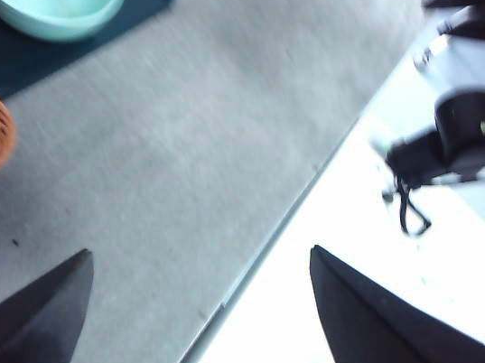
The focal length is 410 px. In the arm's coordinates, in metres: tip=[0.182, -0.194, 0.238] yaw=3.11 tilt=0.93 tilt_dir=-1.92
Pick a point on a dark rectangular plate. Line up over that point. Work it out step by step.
Dark rectangular plate: pixel (10, 60)
Where the gripper would land: (86, 337)
Gap right in the image ≈ -0.097 m
Gap up in the image ≈ 0.212 m
Image right, in the arm's axes = (cos(yaw), sin(yaw)) = (cos(3.11), sin(3.11)) = (-1.000, 0.032)
Image up, in the arm's axes = (-sin(yaw), cos(yaw)) = (-0.032, -1.000)
Move = gap right * image right + gap up * image up = -0.097 * (-1.000, 0.032) + 0.212 * (-0.032, -1.000) = (0.090, -0.215) m
New position = tip + move = (0.182, -0.194) + (0.090, -0.215) = (0.272, -0.409) m
Distance to move = sqrt(0.090^2 + (-0.215)^2) = 0.233 m
Lined up before the move (within 0.02 m)? 0.233 >= 0.02, so no
